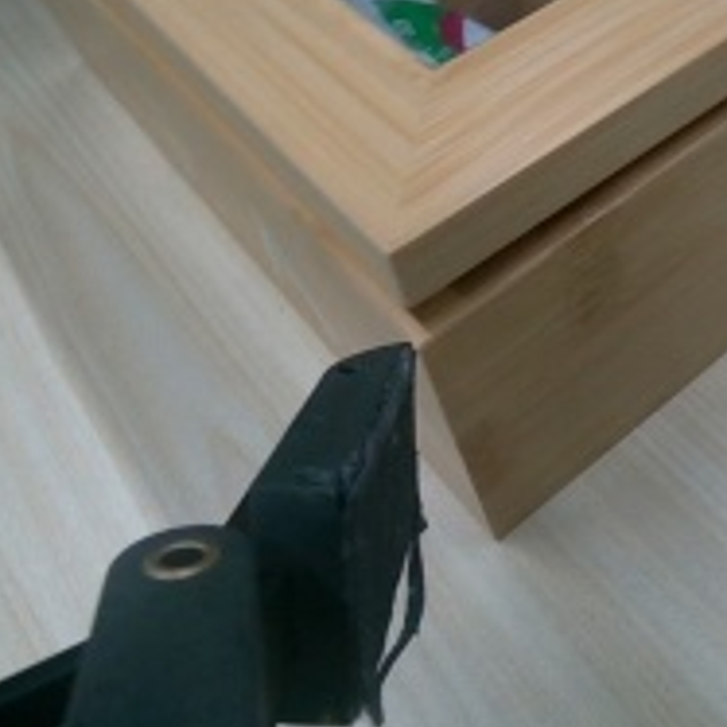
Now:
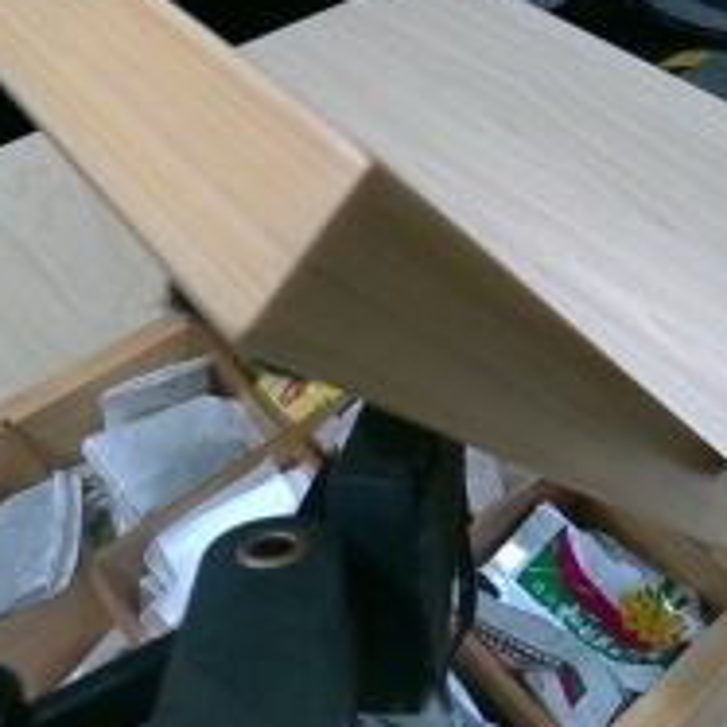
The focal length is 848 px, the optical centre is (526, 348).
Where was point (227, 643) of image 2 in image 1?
on the gripper
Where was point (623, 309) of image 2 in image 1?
out of view
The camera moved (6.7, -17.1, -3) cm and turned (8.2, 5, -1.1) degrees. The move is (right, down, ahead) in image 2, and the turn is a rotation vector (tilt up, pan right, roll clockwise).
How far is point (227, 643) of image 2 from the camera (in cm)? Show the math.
Same point in image 1: it moves with the camera, so can't triangulate
Depth ~ 5.8 cm
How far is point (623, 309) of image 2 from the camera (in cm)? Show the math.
Same point in image 1: out of view, so can't triangulate
Depth ~ 41.4 cm
